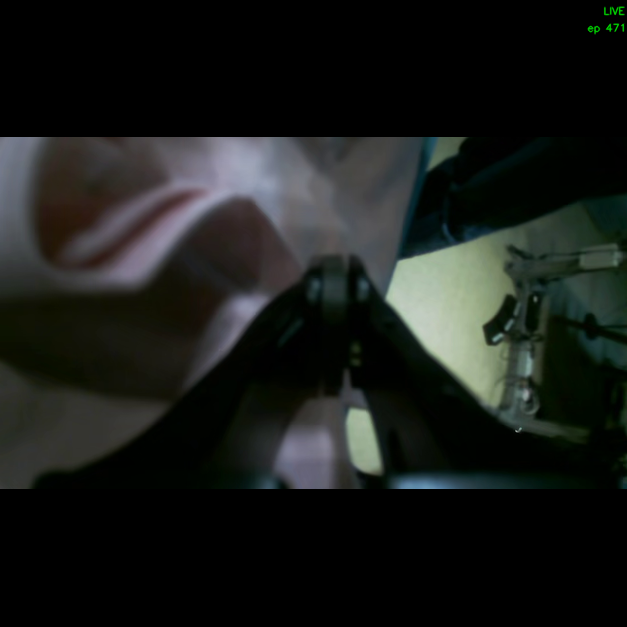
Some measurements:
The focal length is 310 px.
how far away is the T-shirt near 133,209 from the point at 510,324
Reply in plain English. The direct distance between the point at 510,324 and the T-shirt near 133,209 works out to 194.3 cm.
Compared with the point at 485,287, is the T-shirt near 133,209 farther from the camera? nope
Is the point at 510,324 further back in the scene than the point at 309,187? yep
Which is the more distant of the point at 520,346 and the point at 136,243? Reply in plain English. From the camera's viewpoint, the farther of the point at 520,346 and the point at 136,243 is the point at 520,346.
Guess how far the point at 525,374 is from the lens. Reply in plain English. The distance between the lens and the point at 525,374 is 158.0 cm.
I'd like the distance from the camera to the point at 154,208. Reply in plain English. Looking through the camera, the point at 154,208 is about 10.0 cm away.
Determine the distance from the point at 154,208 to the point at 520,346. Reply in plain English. Going straight from the point at 154,208 to the point at 520,346 covers 197.0 cm.
